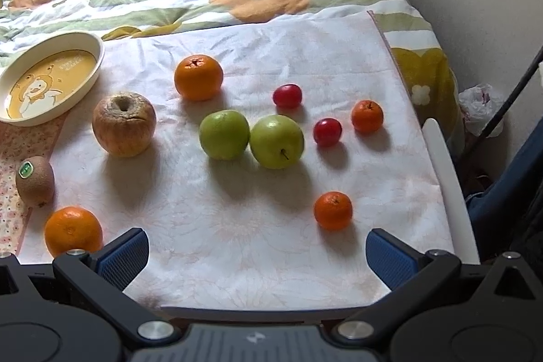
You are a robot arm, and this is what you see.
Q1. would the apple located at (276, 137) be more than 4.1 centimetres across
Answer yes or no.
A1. yes

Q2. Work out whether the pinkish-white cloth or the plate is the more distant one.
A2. The plate is farther.

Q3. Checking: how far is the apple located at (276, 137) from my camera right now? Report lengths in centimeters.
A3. The camera is 32.5 centimetres from the apple located at (276, 137).

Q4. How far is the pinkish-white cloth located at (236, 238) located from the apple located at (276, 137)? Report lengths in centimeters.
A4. Around 10.3 centimetres.

